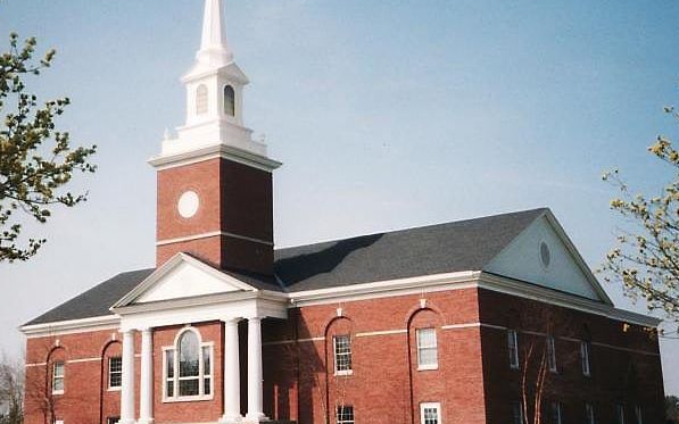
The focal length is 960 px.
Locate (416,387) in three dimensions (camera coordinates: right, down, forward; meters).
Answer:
(3.16, 7.17, 39.55)

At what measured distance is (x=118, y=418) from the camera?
4846 cm

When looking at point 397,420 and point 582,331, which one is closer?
point 397,420

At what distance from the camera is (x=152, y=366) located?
148ft

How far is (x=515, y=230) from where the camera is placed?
141 ft

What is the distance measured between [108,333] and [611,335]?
25.9m

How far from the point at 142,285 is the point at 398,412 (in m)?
13.7

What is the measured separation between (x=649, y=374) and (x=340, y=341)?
798 inches

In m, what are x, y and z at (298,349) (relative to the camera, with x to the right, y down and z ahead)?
(-1.83, 6.14, 42.92)

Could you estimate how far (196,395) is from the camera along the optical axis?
142 feet

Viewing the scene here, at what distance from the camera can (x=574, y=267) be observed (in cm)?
4749

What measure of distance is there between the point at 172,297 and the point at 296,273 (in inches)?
241

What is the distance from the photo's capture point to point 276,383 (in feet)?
142

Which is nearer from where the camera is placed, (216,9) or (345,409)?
(345,409)

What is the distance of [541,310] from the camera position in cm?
4324

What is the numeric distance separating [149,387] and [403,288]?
13010 millimetres

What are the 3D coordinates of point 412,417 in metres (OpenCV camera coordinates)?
(2.96, 8.38, 39.33)

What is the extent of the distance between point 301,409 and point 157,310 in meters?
8.26

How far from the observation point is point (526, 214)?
44746 millimetres

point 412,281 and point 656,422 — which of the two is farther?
point 656,422

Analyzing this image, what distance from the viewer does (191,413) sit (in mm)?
43141
